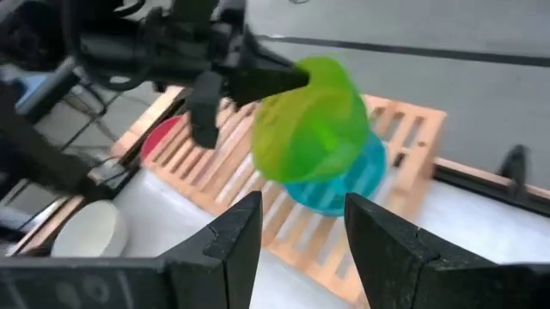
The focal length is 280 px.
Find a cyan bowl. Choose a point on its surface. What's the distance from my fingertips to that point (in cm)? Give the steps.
Where the fingertips would meet: at (306, 201), depth ≈ 10.9 cm
Cyan bowl: at (348, 184), depth ≈ 31.6 cm
Forward = object depth − fingertip depth = 31.6 − 10.9 = 20.7 cm
Right of the fingertips ≈ 6.8 cm
Down from the fingertips ≈ 1.5 cm
Total distance = √(forward² + right² + down²) = √(20.7² + 6.8² + 1.5²) = 21.8 cm
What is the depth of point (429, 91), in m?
1.627
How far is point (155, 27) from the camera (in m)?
0.222
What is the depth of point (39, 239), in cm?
71.2
